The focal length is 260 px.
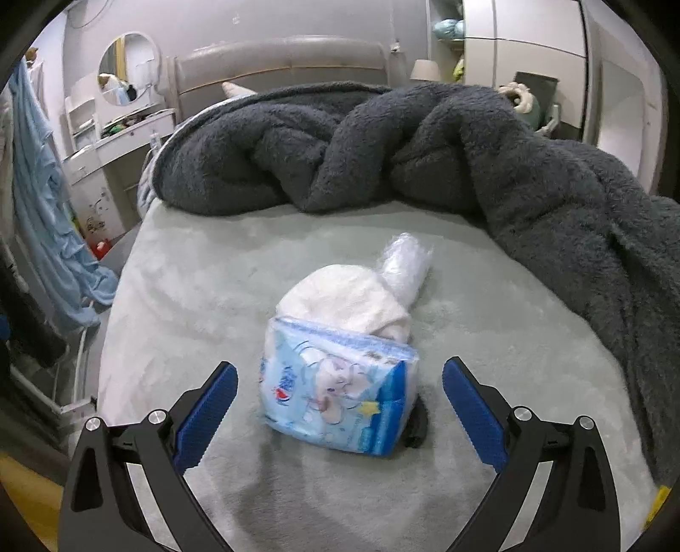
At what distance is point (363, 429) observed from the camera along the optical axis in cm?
10.2

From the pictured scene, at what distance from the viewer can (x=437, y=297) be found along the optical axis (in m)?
0.189

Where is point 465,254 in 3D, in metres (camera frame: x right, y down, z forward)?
(0.121, -0.030, 0.229)

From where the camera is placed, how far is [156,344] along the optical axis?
0.164 m

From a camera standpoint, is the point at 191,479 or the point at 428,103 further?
the point at 428,103

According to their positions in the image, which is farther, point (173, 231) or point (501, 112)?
point (173, 231)

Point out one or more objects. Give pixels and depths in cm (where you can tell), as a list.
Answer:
- pale grey-green bed sheet (178, 297): 20.1 cm
- dark grey blanket (552, 199): 17.3 cm
- light-blue printed tissue pack (335, 390): 10.6 cm
- clear wrapper (404, 263)
- white wad (349, 301): 13.4 cm

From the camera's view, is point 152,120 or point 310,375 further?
point 152,120

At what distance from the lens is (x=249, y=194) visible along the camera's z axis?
0.987ft

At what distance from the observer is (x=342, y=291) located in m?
0.137

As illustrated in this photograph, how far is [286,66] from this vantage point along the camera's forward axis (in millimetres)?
1159

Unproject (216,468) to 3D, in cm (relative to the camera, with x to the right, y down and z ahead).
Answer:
(-6.5, 9.6, 10.1)

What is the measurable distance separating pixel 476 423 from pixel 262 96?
45.6cm

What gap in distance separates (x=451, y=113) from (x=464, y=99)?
0.087 ft

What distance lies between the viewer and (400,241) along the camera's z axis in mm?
192

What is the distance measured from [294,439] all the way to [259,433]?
0.020 m

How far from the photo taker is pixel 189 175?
28.0 centimetres

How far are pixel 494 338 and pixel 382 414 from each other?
107 millimetres
